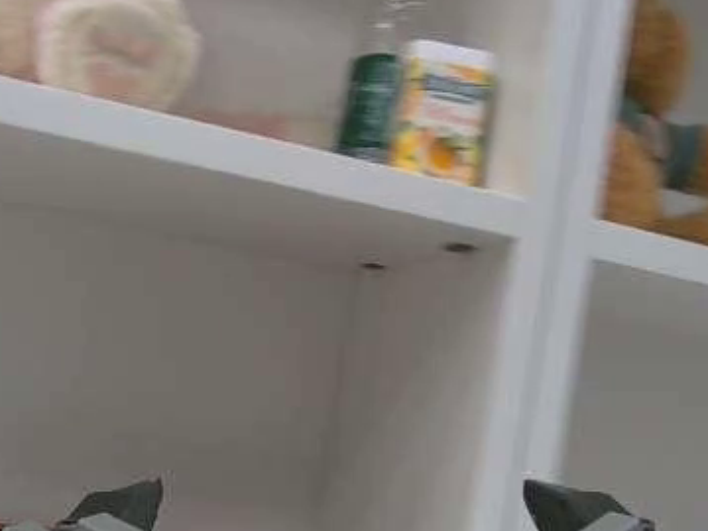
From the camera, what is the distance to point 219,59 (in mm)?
506

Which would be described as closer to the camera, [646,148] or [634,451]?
[646,148]

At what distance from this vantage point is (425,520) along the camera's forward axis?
0.35m

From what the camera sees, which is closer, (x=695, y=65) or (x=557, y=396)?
(x=557, y=396)

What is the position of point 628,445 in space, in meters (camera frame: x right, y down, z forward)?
(0.241, 0.159, 0.605)

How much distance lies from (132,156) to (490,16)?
0.22 m

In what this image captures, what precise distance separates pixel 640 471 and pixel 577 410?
85 millimetres

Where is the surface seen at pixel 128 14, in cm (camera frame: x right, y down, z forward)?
(-10.4, -11.6, 31.1)

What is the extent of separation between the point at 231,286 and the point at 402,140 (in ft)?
0.66

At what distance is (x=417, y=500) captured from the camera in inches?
14.33

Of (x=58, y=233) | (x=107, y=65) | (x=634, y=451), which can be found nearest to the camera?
(x=107, y=65)

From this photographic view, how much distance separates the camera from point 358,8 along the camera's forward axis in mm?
540

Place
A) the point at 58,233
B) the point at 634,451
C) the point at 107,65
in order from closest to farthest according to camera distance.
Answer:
the point at 107,65 → the point at 58,233 → the point at 634,451

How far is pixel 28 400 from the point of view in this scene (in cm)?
46.3

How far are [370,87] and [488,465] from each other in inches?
8.82

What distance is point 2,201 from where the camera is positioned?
461 millimetres

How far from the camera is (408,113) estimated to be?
0.37 metres

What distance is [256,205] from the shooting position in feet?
1.14

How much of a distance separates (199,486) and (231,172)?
298mm

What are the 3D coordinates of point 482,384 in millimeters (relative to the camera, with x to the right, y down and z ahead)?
(61, 58, 328)

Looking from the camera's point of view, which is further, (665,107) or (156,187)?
(665,107)

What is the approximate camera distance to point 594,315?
1.834 feet

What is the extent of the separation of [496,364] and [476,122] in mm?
131
